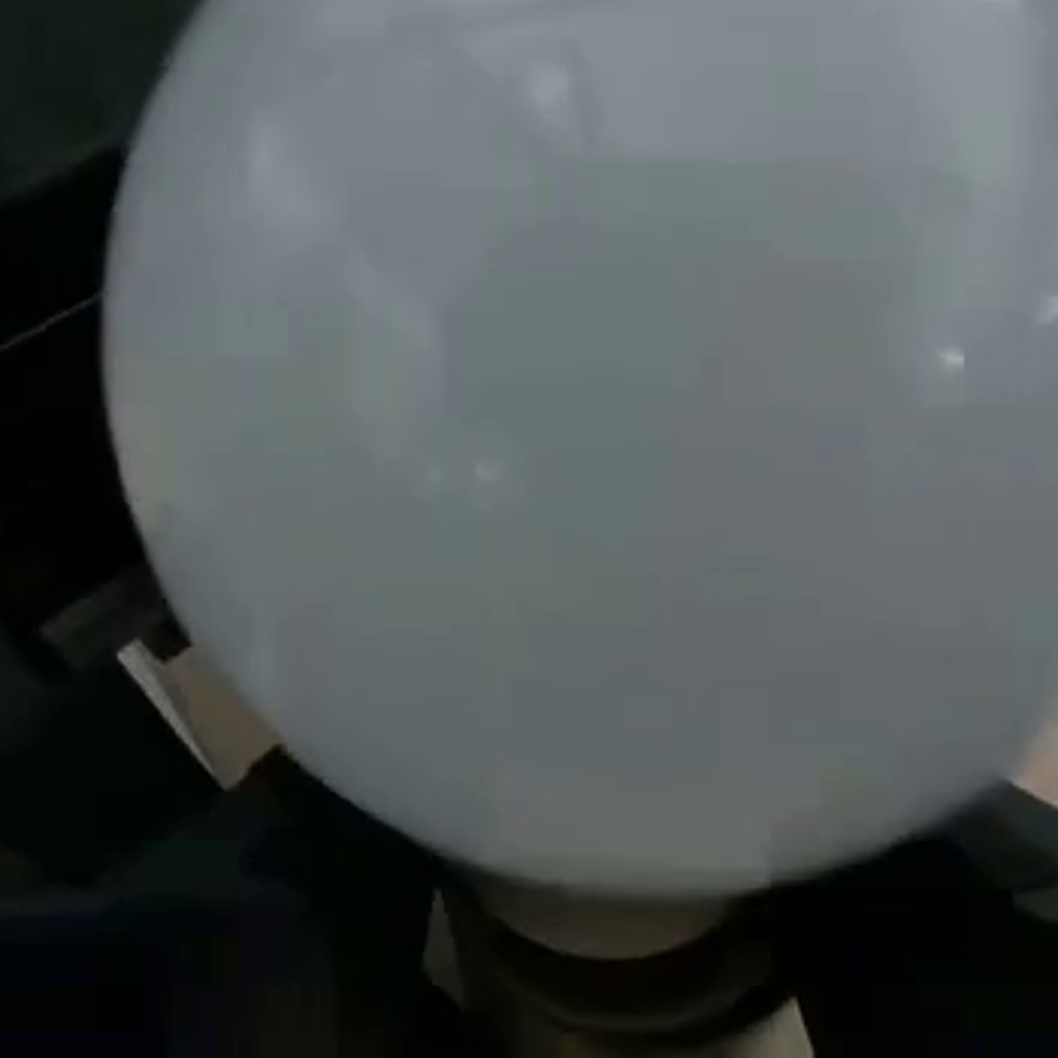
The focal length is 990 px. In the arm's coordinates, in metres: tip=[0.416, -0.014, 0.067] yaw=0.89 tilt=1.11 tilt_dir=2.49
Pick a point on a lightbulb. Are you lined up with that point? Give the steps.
Lightbulb: at (672, 303)
Spot straight below the gripper: (583, 688)
Gap right in the picture ≈ 0.004 m
Gap up in the picture ≈ -0.016 m, ignoring height (the point only appears above the landing spot because of the viewpoint)
Picture right, in the arm's axes = (cos(yaw), sin(yaw)) = (cos(0.89), sin(0.89)) = (0.629, 0.777)
Picture up, in the arm's axes = (-sin(yaw), cos(yaw)) = (-0.777, 0.629)
Move = gap right * picture right + gap up * picture up = 0.004 * (0.629, 0.777) + (-0.016) * (-0.777, 0.629) = (0.015, -0.007) m
Target = tip + move = (0.416, -0.014) + (0.015, -0.007) = (0.431, -0.021) m
Length of the move = sqrt(0.015^2 + (-0.007)^2) = 0.017 m
Lined up (within 0.02 m)? 0.017 < 0.02, so yes
